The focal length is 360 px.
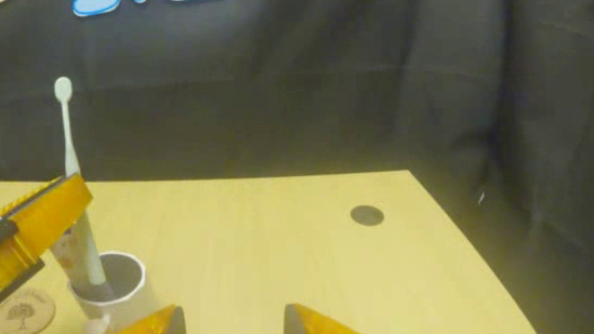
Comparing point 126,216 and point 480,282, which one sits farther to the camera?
point 126,216

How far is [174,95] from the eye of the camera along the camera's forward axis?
64.1 centimetres

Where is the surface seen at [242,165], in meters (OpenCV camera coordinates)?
(-0.112, -0.002, 0.720)

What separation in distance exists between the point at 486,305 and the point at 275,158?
0.512 metres

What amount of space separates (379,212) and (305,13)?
42.1cm

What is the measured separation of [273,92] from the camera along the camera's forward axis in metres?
0.660

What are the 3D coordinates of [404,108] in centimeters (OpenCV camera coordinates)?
(22.7, -13.5, 69.7)

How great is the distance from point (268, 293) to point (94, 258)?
0.671ft

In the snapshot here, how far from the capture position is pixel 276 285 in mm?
390

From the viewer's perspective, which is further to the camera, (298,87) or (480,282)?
(298,87)

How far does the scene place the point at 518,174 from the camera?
63.1 cm

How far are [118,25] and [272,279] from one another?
597 mm

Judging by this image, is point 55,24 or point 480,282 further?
point 55,24

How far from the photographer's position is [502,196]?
2.258ft

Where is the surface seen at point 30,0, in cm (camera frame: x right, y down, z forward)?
(-56.4, -42.5, 51.3)

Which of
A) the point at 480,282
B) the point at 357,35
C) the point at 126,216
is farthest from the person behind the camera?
the point at 357,35

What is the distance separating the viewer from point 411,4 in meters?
0.596

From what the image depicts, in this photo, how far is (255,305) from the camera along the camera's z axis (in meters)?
0.359

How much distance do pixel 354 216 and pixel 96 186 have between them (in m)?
0.465

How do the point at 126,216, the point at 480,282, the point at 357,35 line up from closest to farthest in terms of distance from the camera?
1. the point at 480,282
2. the point at 126,216
3. the point at 357,35

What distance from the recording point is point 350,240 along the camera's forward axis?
47.4cm

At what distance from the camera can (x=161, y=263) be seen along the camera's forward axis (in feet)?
1.345

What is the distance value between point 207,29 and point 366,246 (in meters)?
0.507
